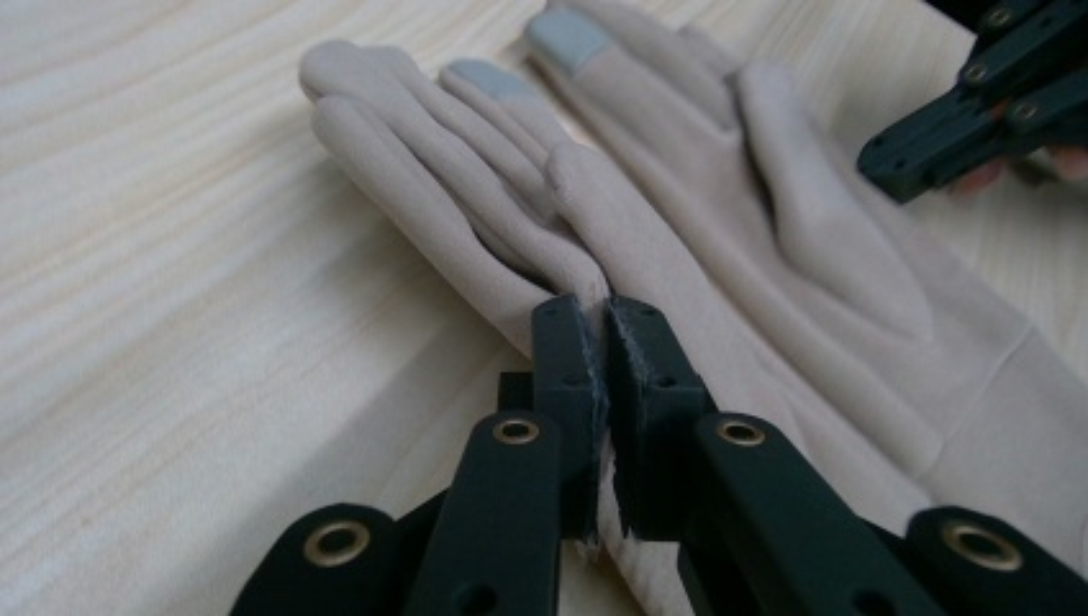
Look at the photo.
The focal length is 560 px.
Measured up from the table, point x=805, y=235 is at 0.6in.
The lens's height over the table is 5.0in.
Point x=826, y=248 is 0.6in above the table.
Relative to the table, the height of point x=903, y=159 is 1.0in.
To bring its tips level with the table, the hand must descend 1.3in.
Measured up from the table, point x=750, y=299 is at 0.0in.
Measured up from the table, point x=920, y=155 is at 1.2in.
